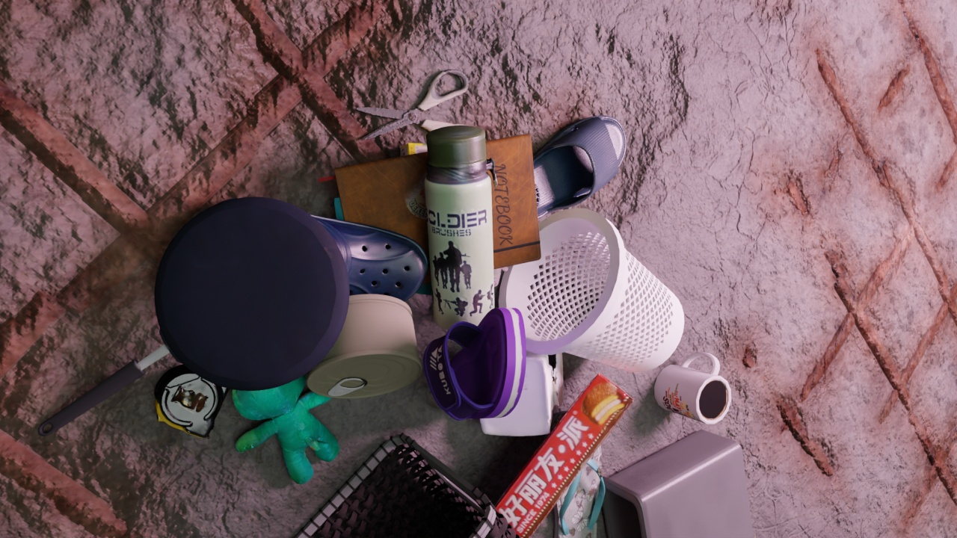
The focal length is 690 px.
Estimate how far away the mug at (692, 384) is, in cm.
107.6
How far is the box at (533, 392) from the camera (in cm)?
94.7
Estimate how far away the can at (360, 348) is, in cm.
78.1
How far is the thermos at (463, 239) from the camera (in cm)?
79.1
